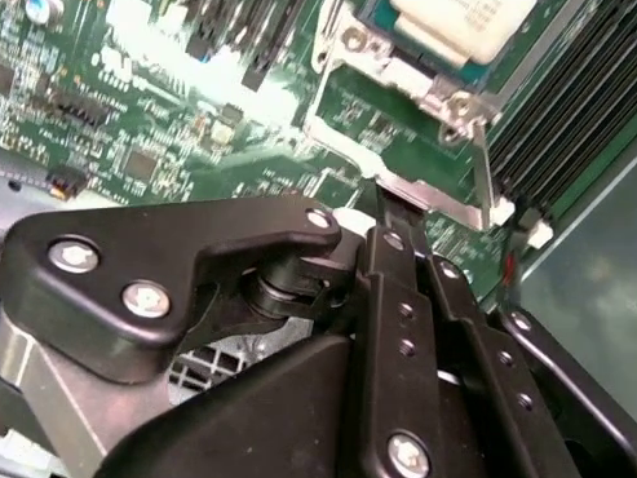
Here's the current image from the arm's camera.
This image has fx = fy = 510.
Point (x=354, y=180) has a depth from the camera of 211 millimetres.
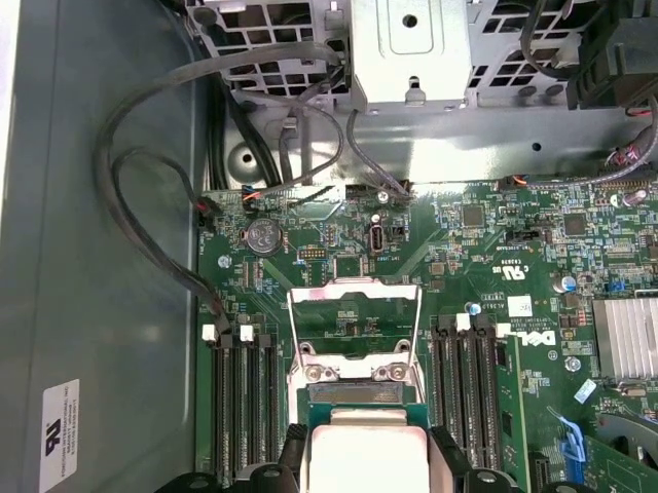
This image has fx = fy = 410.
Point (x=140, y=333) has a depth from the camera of 177 millimetres.
